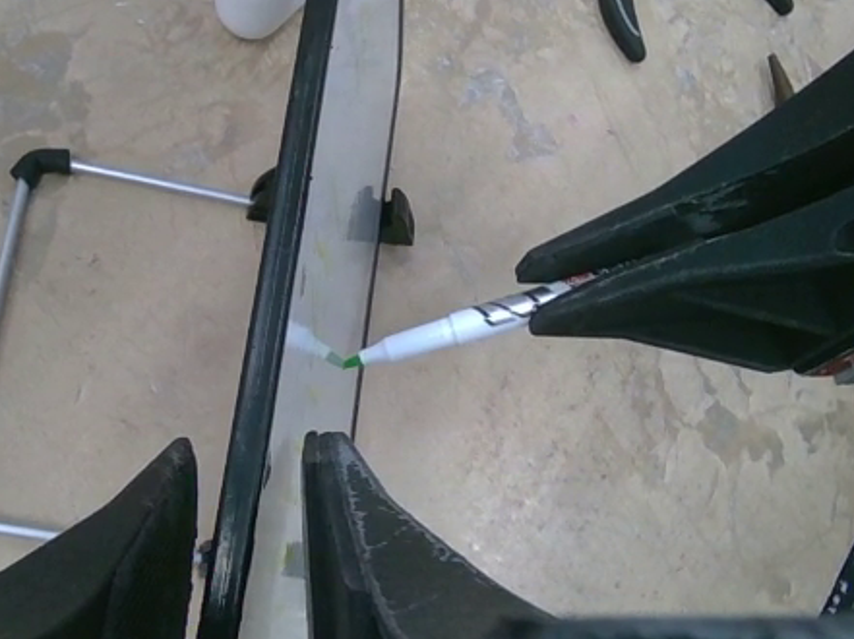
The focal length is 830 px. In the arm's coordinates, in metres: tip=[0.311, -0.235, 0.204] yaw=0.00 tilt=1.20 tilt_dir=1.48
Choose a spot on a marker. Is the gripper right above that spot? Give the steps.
Marker: at (479, 322)
Spot straight below the gripper: (262, 447)
Error right in the picture ≈ 0.074 m
Error up in the picture ≈ 0.051 m
Picture right, in the arm's axes = (cos(yaw), sin(yaw)) = (cos(0.00), sin(0.00)) = (1.000, 0.000)
Picture up, in the arm's axes = (-sin(yaw), cos(yaw)) = (0.000, 1.000)
Move = error right × picture right + error up × picture up = 0.074 × (1.000, 0.000) + 0.051 × (0.000, 1.000) = (0.074, 0.051) m
Target = tip + move = (0.311, -0.235) + (0.074, 0.051) = (0.385, -0.184) m
Length of the move = √(0.074² + 0.051²) = 0.090 m
Lined up (within 0.02 m)? 0.090 ≥ 0.02, so no
